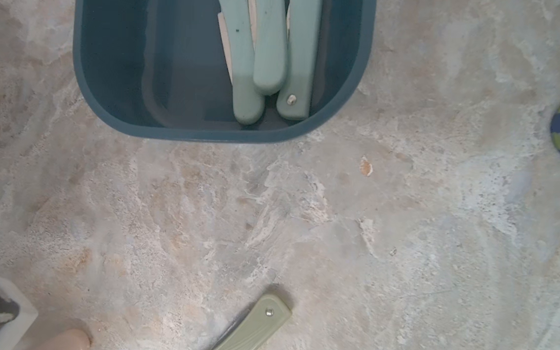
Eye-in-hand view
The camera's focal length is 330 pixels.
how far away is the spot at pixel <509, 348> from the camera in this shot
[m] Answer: 0.222 metres.
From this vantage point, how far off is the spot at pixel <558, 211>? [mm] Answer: 226 millimetres.
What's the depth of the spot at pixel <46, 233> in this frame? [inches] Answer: 10.0 inches.
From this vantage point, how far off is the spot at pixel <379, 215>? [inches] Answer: 9.2 inches.
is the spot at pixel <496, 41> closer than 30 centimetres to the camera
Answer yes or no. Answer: Yes.
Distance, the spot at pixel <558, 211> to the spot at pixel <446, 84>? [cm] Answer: 9.6 centimetres.
